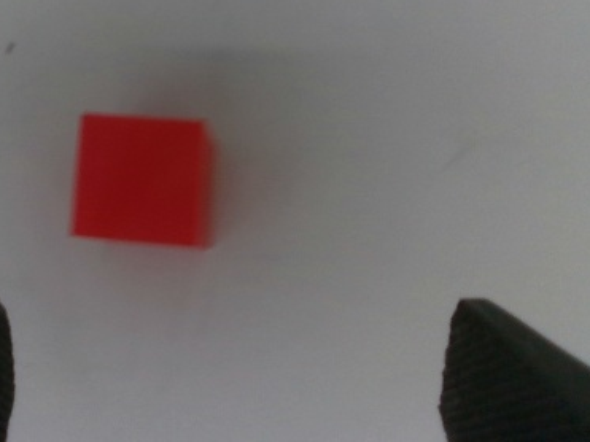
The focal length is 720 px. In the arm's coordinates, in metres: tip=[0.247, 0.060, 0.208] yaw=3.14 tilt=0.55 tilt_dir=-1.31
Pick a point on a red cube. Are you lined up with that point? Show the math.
Red cube: pixel (145, 158)
Spot straight below the gripper: (277, 306)
Gap right in the picture ~ -0.042 m
Gap up in the picture ~ 0.053 m
Picture right, in the arm's axes = (cos(yaw), sin(yaw)) = (cos(3.14), sin(3.14)) = (-1.000, 0.002)
Picture up, in the arm's axes = (-sin(yaw), cos(yaw)) = (-0.002, -1.000)
Move = gap right * picture right + gap up * picture up = -0.042 * (-1.000, 0.002) + 0.053 * (-0.002, -1.000) = (0.042, -0.053) m
Target = tip + move = (0.247, 0.060) + (0.042, -0.053) = (0.289, 0.007) m
Distance to move = sqrt(0.042**2 + (-0.053)**2) = 0.068 m
Lined up (within 0.02 m)? 0.068 >= 0.02, so no
